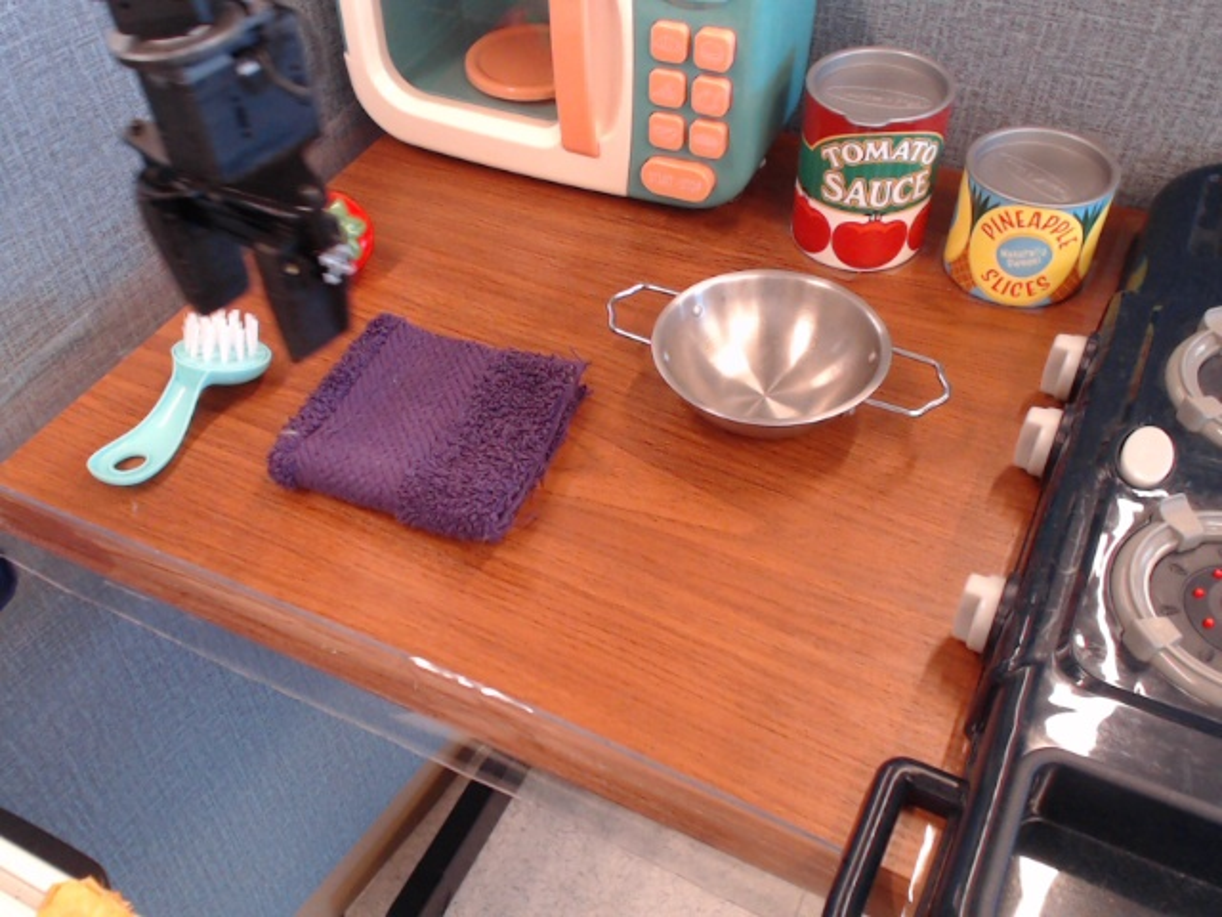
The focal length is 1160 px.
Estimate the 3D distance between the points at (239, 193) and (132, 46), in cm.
5.2
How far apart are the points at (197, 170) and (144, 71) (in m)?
0.03
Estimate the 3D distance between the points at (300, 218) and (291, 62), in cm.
5.2
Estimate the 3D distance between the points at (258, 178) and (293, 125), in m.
0.03
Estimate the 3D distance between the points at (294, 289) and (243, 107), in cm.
5.9
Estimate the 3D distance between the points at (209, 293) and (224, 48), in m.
0.11
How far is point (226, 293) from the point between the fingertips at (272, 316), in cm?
2.7
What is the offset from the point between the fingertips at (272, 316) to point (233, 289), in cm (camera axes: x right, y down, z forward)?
-1.9, -1.2, 1.5
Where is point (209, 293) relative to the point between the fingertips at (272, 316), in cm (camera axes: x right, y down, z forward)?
-2.6, -0.9, 0.7
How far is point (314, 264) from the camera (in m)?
0.38
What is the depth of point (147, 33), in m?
0.35
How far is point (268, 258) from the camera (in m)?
0.37
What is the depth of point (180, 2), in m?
0.34
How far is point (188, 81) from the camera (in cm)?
35.2
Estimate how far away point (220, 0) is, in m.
0.36
